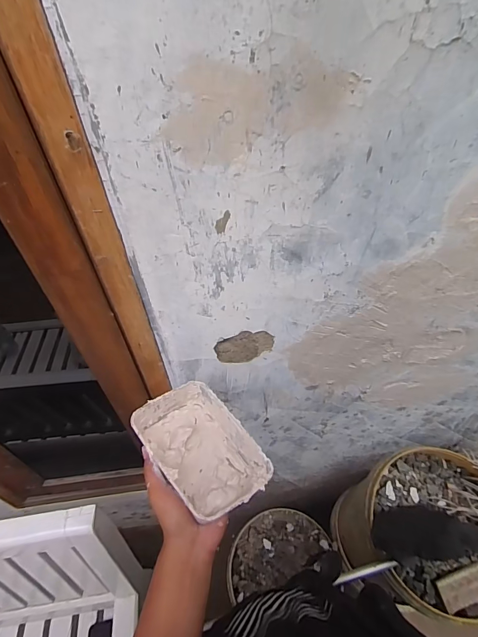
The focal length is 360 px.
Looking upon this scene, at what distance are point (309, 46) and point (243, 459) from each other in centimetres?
45.1

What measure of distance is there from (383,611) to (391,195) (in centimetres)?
56.2

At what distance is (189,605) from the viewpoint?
1.286 feet

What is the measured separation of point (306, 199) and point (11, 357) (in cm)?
162.1

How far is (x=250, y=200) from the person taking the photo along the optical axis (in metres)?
0.384

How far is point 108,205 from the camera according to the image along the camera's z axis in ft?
1.195

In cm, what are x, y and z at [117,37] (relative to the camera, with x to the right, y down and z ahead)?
(-9.0, -20.9, 26.8)

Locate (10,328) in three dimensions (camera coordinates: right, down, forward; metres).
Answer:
(-1.010, 0.046, 1.598)

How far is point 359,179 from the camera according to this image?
0.384 m

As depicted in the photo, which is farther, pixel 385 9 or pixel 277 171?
pixel 277 171

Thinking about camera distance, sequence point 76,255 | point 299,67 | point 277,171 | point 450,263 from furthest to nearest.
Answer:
1. point 450,263
2. point 76,255
3. point 277,171
4. point 299,67

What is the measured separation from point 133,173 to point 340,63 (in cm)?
20.4

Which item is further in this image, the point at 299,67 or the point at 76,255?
the point at 76,255

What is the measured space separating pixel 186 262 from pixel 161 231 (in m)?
0.051

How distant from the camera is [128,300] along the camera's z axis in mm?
463

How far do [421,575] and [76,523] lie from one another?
2.208 feet

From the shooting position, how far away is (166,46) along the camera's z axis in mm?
277

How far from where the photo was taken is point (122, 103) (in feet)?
0.986

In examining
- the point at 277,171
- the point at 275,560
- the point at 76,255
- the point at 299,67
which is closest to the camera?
the point at 299,67

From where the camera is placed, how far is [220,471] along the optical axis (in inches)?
18.30

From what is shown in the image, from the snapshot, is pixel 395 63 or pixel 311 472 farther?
pixel 311 472

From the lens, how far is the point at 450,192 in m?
0.409

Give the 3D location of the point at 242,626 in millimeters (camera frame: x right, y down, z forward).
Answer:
(4, 350, 411)
